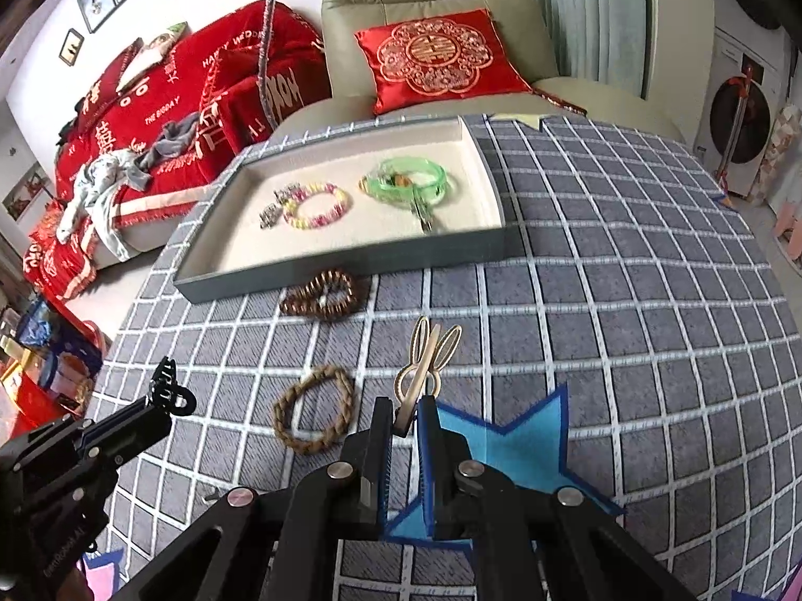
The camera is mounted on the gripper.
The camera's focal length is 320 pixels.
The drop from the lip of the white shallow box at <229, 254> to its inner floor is 3 cm.
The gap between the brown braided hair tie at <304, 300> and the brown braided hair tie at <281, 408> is 4 cm.
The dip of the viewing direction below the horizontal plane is 52 degrees.
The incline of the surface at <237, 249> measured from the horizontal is 1 degree.
